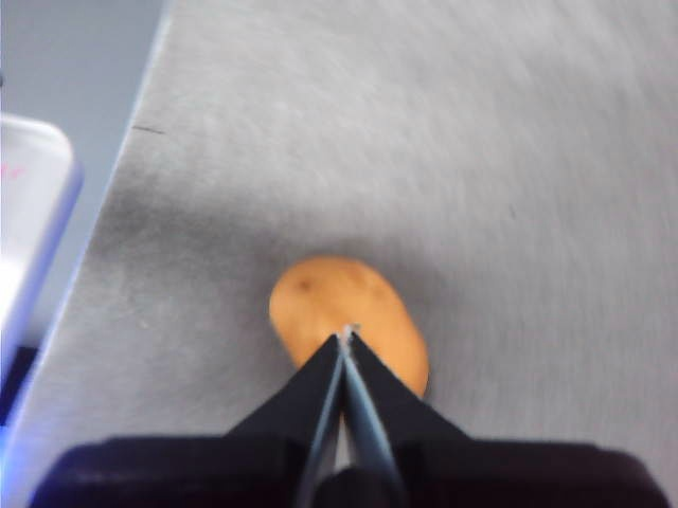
fingertip plane to the potato near x=329, y=302	7.8 centimetres
sideways offset of the potato near x=329, y=302 from fingertips	left by 0.8 centimetres
